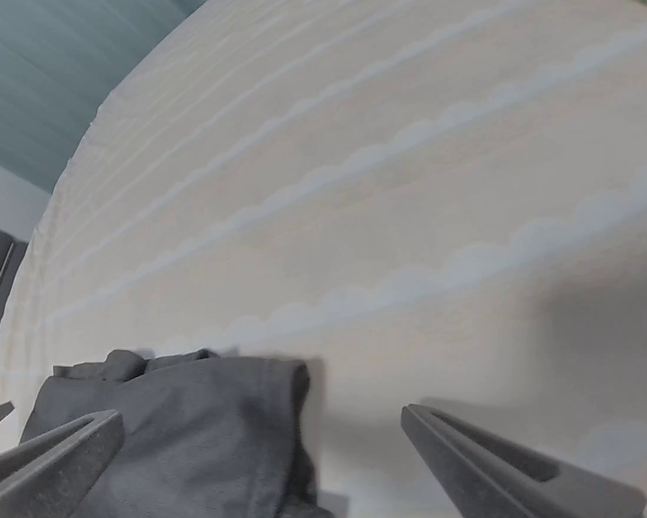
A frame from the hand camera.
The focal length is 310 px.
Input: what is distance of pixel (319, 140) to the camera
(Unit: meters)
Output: Approximately 0.192 m.
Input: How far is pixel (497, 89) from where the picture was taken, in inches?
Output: Approximately 5.7 in.
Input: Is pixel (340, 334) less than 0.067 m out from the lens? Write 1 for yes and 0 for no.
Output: 0
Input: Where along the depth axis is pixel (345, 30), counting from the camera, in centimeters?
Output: Approximately 23.9 cm.
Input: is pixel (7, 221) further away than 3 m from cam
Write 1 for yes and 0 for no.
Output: 0
